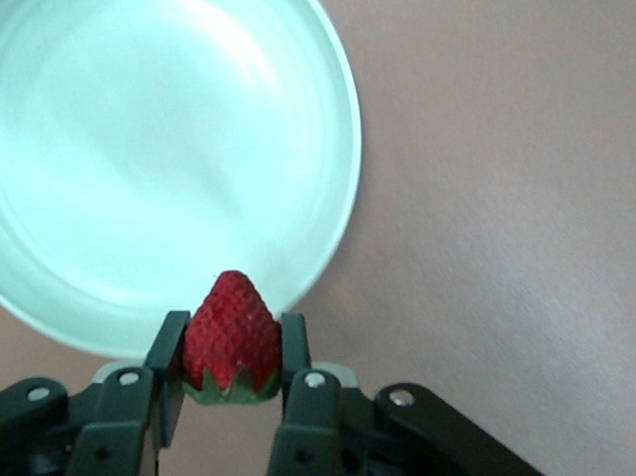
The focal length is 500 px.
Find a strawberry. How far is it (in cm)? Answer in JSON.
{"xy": [231, 339], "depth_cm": 13.2}
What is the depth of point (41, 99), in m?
0.236
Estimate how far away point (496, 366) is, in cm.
24.0
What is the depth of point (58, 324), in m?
0.235
